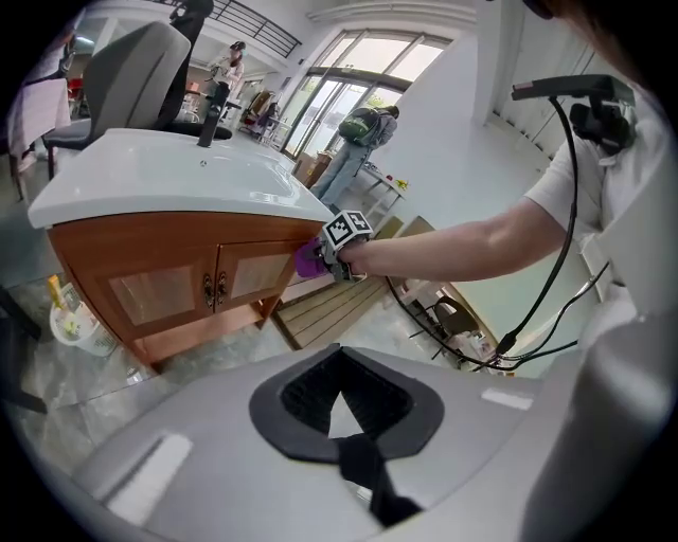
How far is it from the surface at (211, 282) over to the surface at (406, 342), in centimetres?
About 183.5 cm.

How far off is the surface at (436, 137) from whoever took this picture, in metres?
About 1.744 m.

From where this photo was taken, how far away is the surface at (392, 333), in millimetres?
About 1579 mm.

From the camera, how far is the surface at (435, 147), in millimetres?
About 1796 mm.

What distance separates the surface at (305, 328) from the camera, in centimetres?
About 94.7 cm.

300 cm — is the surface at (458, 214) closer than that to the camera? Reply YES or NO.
YES.

